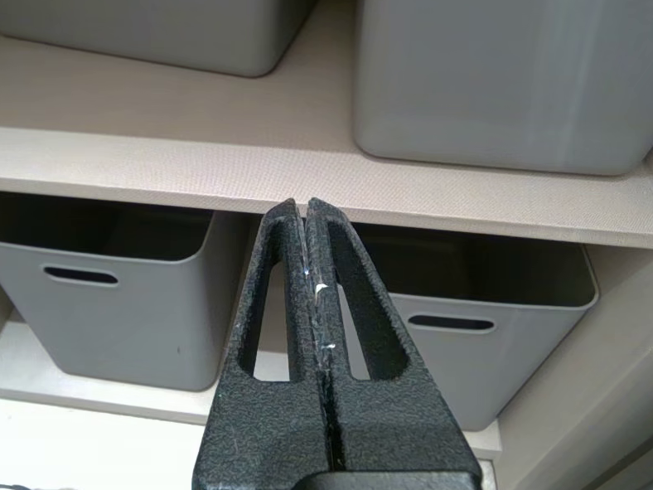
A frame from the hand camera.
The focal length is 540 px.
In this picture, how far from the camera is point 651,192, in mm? The camera is 454 mm from point 651,192.
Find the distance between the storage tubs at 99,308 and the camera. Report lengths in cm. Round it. Estimated at 55 cm.
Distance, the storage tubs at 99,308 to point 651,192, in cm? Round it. ~52 cm
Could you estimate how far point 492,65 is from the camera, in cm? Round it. Depth: 37 cm.
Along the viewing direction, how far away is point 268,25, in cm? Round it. I'd estimate 47 cm.
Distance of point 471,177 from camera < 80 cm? Yep.
